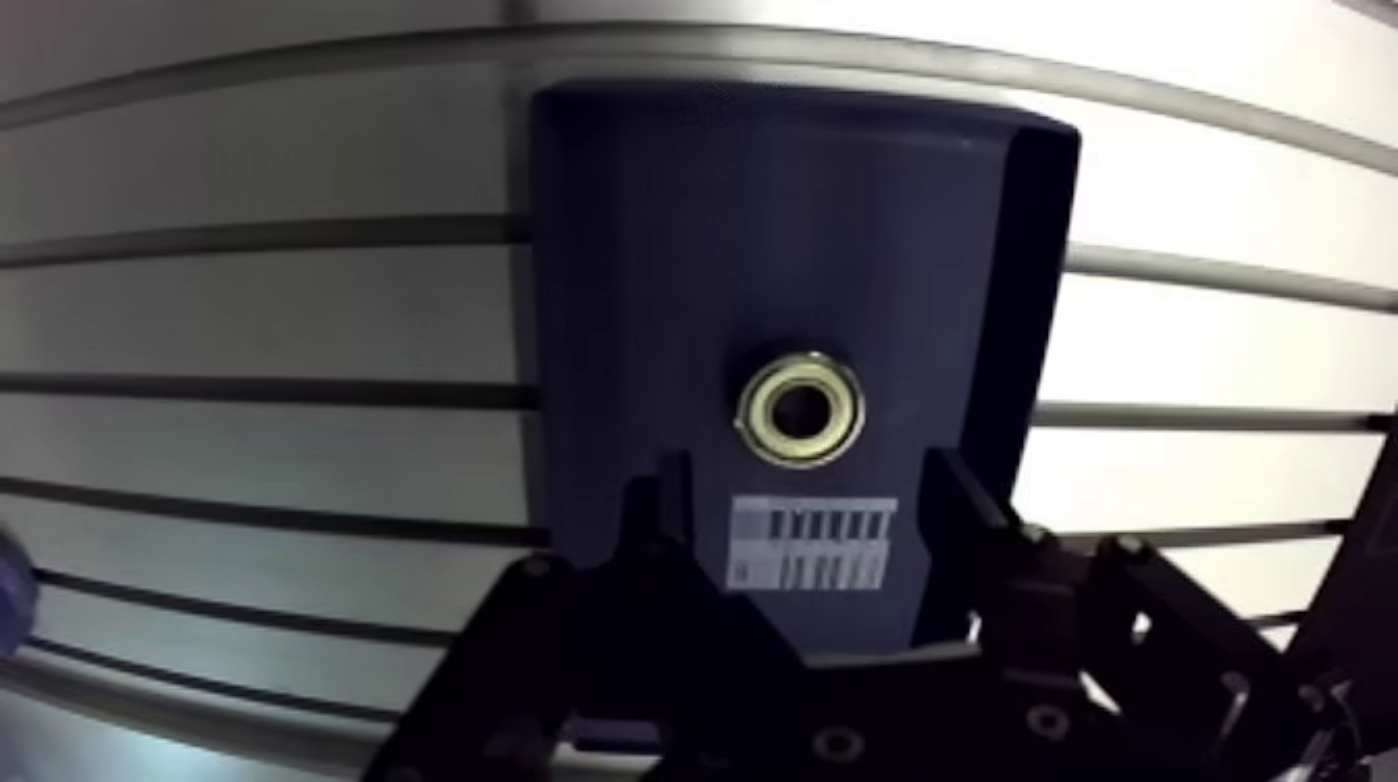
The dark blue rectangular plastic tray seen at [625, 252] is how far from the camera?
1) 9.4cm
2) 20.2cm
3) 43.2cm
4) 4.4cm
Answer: 2
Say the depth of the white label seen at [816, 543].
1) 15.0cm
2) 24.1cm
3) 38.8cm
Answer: 2
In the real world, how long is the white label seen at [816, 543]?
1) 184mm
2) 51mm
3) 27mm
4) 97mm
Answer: 2
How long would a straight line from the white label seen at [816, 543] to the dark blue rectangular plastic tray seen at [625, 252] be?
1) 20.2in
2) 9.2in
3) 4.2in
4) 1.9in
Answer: 3
